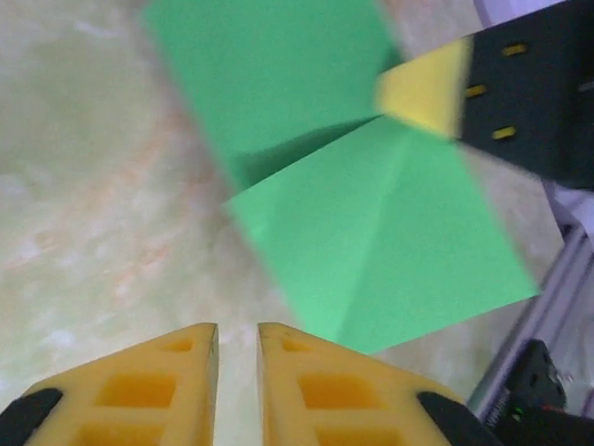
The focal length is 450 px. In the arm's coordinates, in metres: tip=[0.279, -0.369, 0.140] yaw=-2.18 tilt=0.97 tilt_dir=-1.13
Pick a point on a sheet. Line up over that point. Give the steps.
Sheet: at (278, 52)
Going straight down, the gripper lands at: (67, 310)
Error right in the picture: about 0.058 m
Error up in the picture: about 0.111 m
Picture right, in the arm's axes = (cos(yaw), sin(yaw)) = (cos(-2.18), sin(-2.18)) = (-0.572, -0.820)
Picture up, in the arm's axes = (-sin(yaw), cos(yaw)) = (0.820, -0.572)
Move = error right * picture right + error up * picture up = 0.058 * (-0.572, -0.820) + 0.111 * (0.820, -0.572) = (0.058, -0.111) m
Goal = tip + move = (0.279, -0.369) + (0.058, -0.111) = (0.337, -0.480) m
Distance to move = sqrt(0.058^2 + (-0.111)^2) = 0.125 m
Already lined up (within 0.02 m)? 0.125 >= 0.02, so no
